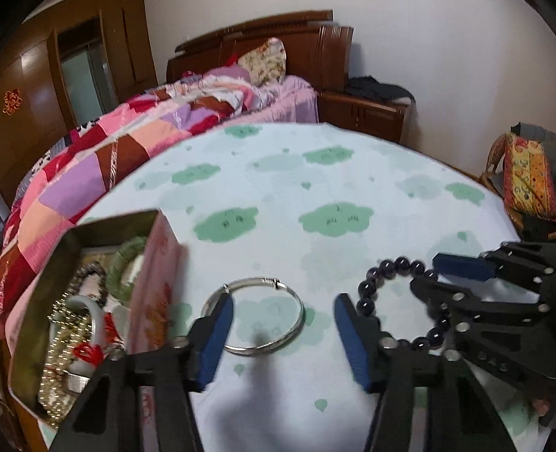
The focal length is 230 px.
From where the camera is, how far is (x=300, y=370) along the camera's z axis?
0.120 meters

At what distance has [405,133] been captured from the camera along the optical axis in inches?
44.38

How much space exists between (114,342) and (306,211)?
0.688ft

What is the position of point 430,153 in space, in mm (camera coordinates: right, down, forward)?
(1090, -541, 1308)

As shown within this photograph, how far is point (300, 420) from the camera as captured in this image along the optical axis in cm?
9.5

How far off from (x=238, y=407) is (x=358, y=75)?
5.769 feet

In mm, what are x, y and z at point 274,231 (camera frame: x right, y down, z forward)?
(-3, 5, 207)

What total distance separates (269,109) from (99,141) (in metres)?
0.819

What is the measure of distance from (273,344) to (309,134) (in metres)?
0.313

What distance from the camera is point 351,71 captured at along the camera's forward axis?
1275 mm

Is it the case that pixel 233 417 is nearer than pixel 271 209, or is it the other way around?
pixel 233 417

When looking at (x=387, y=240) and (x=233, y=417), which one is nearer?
(x=233, y=417)

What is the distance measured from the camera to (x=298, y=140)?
330 mm

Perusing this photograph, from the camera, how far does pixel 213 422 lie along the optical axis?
0.096 meters

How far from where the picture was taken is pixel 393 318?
13.5 centimetres

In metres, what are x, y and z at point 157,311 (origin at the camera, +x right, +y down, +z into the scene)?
(-0.086, 0.059, 0.137)

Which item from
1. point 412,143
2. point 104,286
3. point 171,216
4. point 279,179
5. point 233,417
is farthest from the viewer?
point 412,143

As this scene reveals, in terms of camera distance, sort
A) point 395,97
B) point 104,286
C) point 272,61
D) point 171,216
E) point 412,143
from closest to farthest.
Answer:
point 104,286 < point 171,216 < point 395,97 < point 272,61 < point 412,143

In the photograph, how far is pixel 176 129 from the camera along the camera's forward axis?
2.543 feet

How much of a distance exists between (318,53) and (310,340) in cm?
155.4

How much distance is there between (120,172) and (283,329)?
0.733m

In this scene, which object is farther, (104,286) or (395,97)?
(395,97)

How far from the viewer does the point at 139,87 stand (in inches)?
89.55
